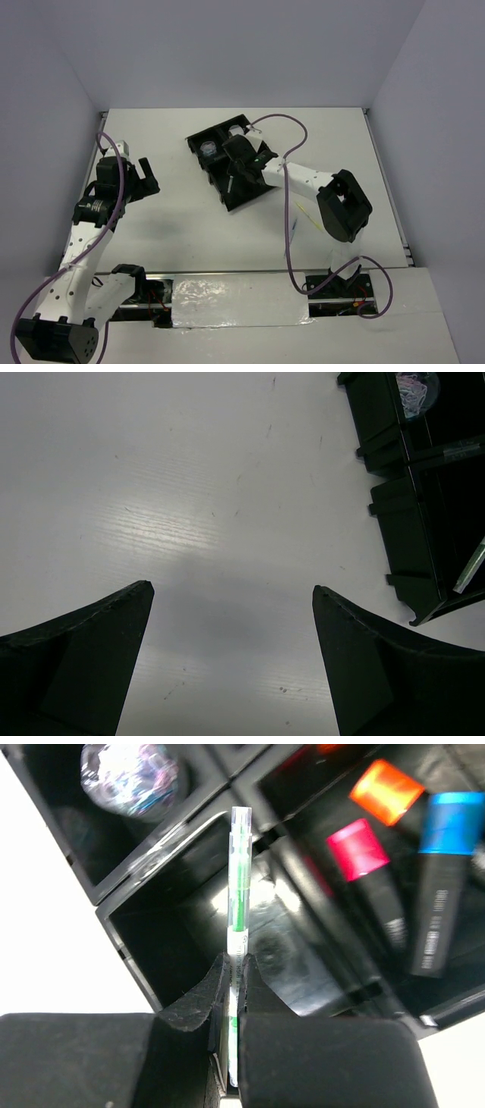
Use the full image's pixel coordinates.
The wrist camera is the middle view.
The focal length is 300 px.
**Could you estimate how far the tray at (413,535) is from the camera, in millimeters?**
309 millimeters, roughly.

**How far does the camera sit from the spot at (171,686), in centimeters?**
I'd say 32.5 centimeters.

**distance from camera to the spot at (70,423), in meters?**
Around 0.305 meters.

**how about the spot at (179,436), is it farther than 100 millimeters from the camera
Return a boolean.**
True

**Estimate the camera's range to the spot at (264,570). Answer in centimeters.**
I'd say 34.3 centimeters.

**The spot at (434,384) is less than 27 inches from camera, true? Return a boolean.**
True

